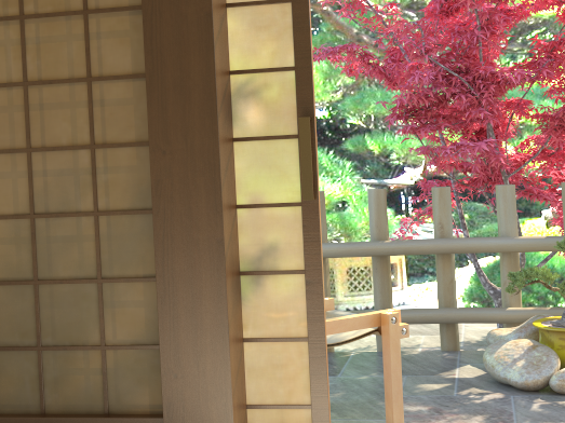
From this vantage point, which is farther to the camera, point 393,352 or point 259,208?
point 393,352

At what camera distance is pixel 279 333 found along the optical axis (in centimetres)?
358

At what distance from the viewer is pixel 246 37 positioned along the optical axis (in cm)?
353

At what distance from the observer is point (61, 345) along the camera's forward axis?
3.64 meters

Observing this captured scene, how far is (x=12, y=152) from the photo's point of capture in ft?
11.9

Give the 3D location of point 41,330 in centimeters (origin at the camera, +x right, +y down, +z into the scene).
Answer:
(-91, 45, 365)

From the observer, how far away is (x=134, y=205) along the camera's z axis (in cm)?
354

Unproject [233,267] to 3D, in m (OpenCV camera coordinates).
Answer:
(-0.18, 0.20, 3.50)

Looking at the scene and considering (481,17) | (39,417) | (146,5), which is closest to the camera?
(146,5)

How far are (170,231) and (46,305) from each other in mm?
604

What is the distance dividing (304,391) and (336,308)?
19.9ft

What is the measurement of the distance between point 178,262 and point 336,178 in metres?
6.20

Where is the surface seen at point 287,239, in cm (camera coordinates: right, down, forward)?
(2, 10, 355)

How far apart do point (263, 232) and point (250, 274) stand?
0.16 m

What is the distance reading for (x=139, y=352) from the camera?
141 inches

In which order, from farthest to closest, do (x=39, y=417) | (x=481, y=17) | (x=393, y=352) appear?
(x=481, y=17) > (x=393, y=352) > (x=39, y=417)

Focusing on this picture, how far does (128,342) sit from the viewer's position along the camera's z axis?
11.8 feet

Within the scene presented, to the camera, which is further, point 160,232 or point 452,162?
point 452,162

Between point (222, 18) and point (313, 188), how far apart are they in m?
0.70

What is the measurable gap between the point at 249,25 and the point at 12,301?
1377mm

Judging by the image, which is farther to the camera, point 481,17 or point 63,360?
point 481,17

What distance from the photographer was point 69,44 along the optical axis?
3.55 meters

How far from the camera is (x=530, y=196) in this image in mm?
6633
